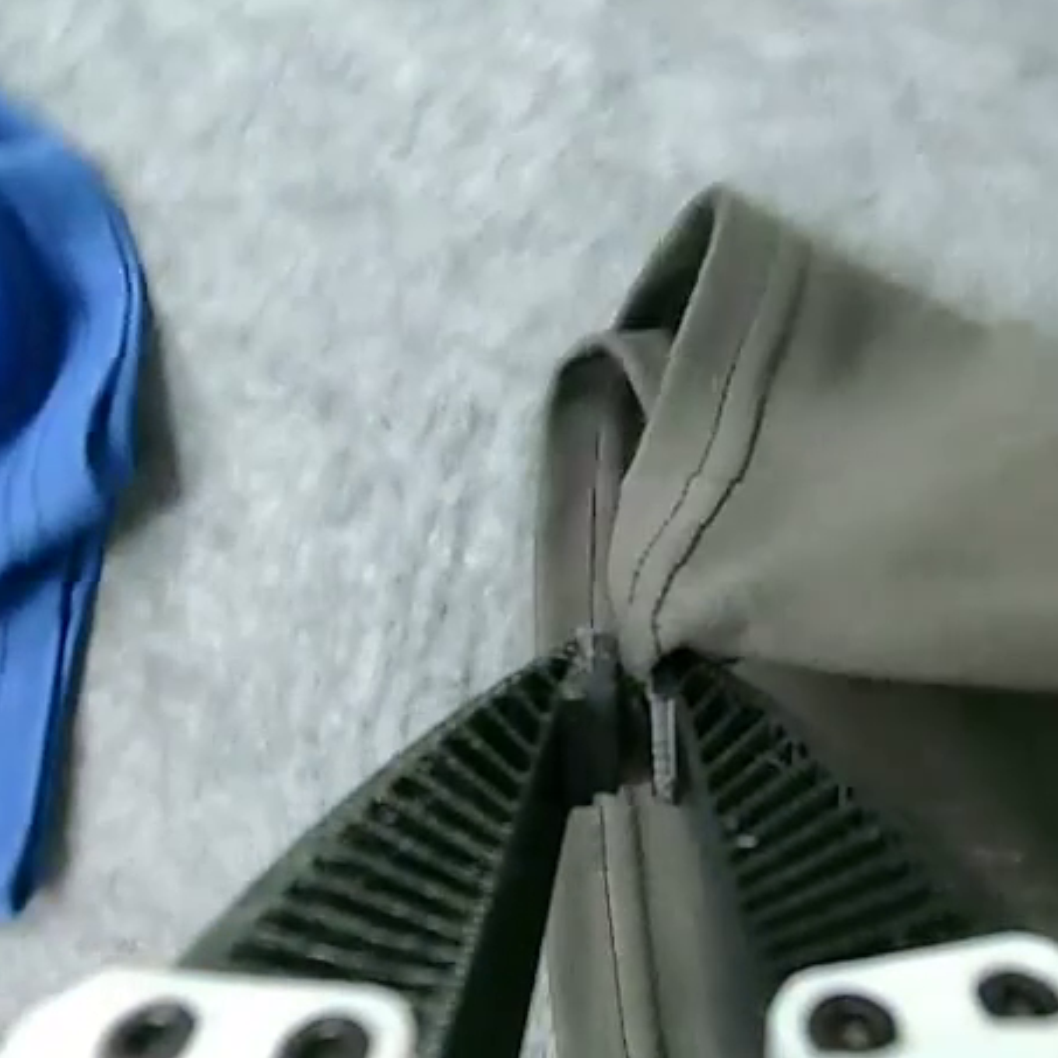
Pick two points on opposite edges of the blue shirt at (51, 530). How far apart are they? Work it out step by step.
Actual size ≈ 14.3 cm
Edges: (51, 129), (51, 848)
Apparent size = 848 - 129 = 719 px
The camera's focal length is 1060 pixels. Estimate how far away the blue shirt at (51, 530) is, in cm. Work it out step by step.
Distance = focal length · actual size / apparent size = 1060 · 14.3 / 719 = 21.1 cm
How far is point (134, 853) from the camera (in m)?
0.200
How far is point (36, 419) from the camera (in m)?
0.204
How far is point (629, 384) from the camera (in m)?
0.188
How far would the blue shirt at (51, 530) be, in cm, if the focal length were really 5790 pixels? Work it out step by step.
Distance = focal length · actual size / apparent size = 5790 · 14.3 / 719 = 115.2 cm
